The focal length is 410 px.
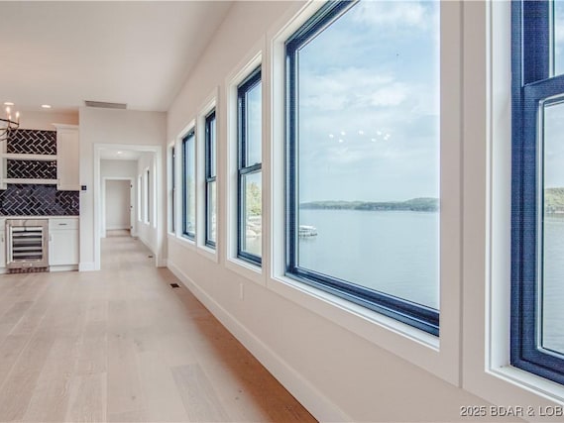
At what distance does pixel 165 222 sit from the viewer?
7.57 metres

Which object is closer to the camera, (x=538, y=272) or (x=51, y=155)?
(x=538, y=272)

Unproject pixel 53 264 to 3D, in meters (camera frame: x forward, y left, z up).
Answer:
(6.99, 3.89, -0.91)

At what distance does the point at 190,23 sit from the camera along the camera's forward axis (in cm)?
384

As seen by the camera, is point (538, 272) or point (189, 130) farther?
point (189, 130)

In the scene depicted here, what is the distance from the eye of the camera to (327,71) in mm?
2289

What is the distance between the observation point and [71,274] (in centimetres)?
670

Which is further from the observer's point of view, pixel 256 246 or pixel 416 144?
pixel 256 246

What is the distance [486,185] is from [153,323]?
11.3 feet

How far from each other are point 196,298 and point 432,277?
12.6 feet

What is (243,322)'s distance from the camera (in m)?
3.30

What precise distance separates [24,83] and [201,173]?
9.77ft

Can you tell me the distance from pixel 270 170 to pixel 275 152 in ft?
0.41

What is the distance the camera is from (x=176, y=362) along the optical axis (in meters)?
2.88

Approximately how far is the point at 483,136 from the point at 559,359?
24.6 inches

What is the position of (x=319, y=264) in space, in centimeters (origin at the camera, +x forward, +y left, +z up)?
(238, -22, -31)

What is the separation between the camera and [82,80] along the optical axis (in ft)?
18.2

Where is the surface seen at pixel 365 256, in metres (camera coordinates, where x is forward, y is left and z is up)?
(1.96, -0.40, -0.21)

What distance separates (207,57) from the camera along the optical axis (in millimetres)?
4458

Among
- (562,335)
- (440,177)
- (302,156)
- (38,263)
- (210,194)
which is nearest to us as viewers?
(562,335)

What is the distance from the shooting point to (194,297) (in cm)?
499

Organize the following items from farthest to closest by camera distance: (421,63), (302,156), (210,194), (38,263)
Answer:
(38,263) → (210,194) → (302,156) → (421,63)

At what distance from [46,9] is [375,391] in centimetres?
394
